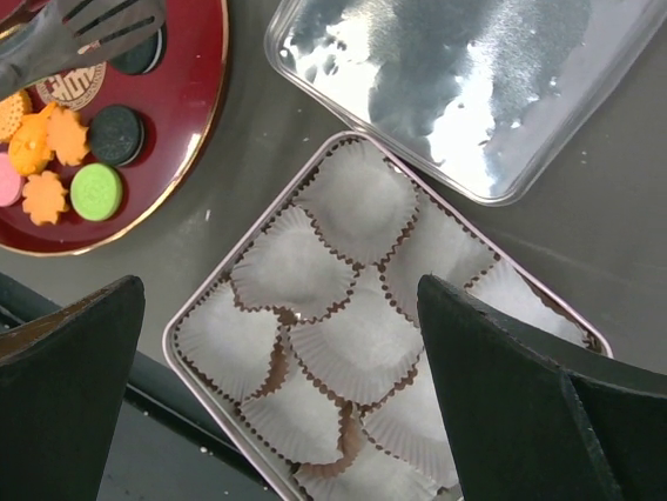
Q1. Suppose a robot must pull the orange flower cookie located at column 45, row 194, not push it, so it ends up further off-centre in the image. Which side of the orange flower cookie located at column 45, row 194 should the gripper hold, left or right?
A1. left

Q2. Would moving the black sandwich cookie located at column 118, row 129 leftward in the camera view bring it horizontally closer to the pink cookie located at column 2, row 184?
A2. yes

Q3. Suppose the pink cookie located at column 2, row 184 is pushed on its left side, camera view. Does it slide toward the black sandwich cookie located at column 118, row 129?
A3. yes

